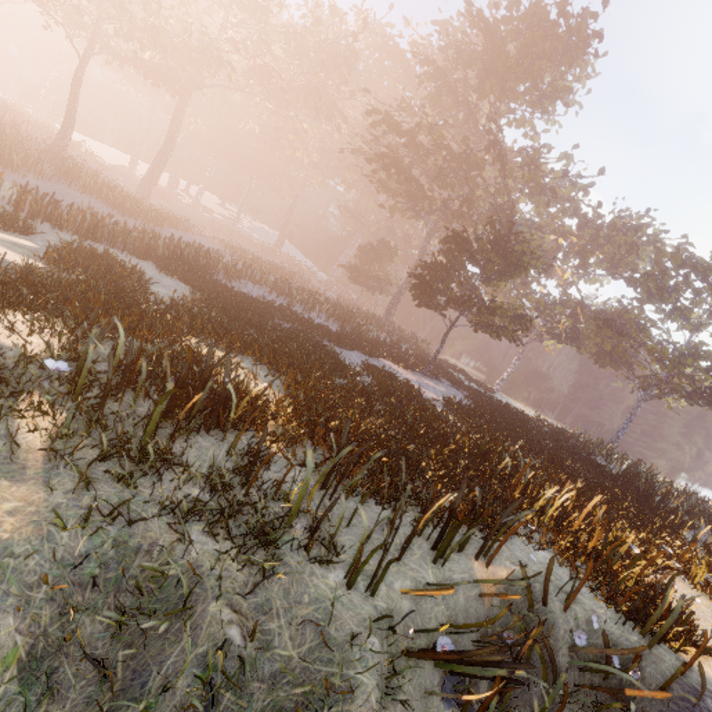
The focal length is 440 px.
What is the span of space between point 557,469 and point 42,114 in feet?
272

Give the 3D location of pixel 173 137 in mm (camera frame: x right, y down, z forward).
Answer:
(-17986, -21445, 46011)

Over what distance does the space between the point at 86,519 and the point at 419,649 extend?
3834mm

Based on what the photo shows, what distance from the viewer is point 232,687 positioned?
3.43 metres

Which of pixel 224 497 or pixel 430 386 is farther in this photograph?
pixel 430 386

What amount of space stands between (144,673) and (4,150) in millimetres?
30638

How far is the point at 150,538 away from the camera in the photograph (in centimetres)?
415

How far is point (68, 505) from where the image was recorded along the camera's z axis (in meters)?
3.98

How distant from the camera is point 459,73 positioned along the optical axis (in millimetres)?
51057

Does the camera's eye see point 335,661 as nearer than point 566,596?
Yes

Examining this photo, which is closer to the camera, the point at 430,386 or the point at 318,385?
the point at 318,385

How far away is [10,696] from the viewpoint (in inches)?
126

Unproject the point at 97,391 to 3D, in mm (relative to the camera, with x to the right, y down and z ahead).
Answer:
(-3617, 529, 6306)

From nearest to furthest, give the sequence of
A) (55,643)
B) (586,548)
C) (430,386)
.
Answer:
(55,643) < (586,548) < (430,386)

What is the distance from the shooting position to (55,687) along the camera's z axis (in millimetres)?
3217

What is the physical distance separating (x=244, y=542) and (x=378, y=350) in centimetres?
1961

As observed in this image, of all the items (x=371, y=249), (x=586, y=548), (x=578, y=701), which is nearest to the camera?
(x=578, y=701)

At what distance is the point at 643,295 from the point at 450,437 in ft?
98.4

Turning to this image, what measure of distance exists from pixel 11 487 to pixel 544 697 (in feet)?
21.6

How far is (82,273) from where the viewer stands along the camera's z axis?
10968mm

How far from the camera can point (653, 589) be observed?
26.9 ft

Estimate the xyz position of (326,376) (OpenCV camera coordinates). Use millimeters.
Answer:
(-793, 625, 12447)

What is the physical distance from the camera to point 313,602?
424 centimetres
